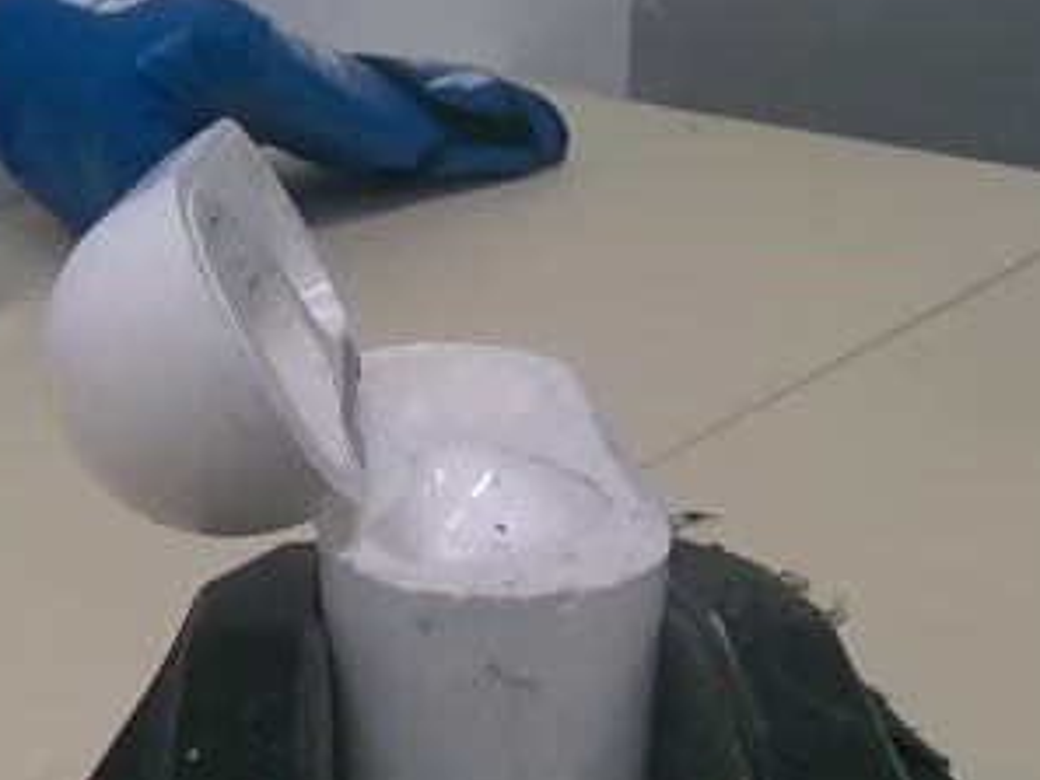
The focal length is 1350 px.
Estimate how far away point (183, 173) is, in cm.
8.1
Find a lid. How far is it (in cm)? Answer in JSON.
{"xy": [208, 365], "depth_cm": 7.4}
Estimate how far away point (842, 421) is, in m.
0.420
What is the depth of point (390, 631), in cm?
7.5
